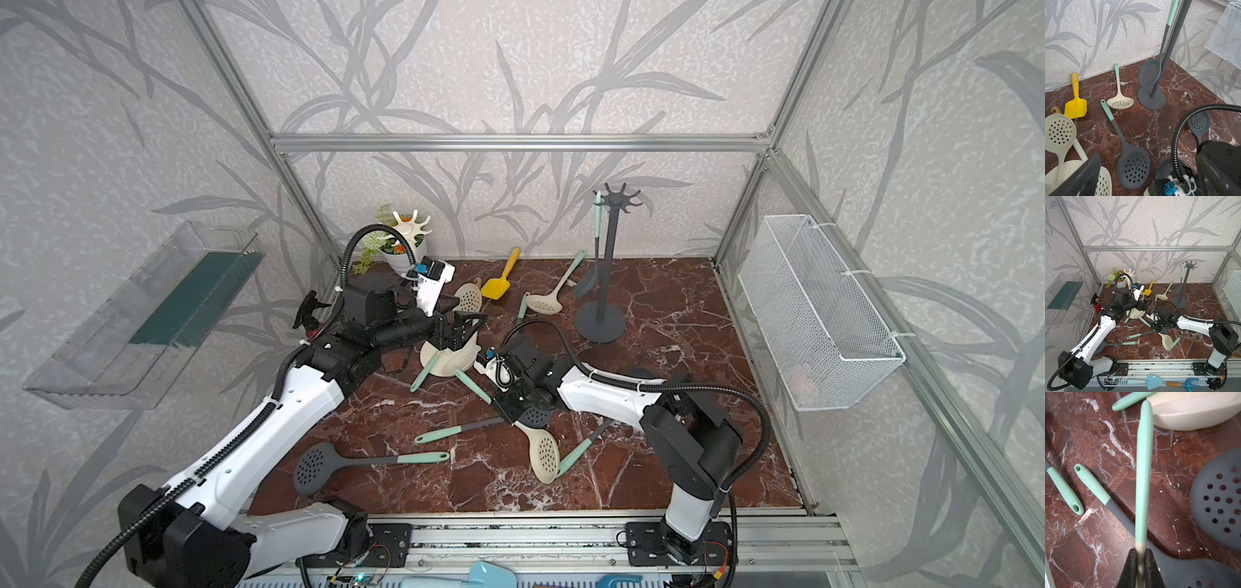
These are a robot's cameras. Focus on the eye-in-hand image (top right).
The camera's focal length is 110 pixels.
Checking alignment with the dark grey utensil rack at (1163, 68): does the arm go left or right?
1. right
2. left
1.
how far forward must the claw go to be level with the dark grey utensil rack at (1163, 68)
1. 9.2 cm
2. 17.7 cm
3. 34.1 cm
3.
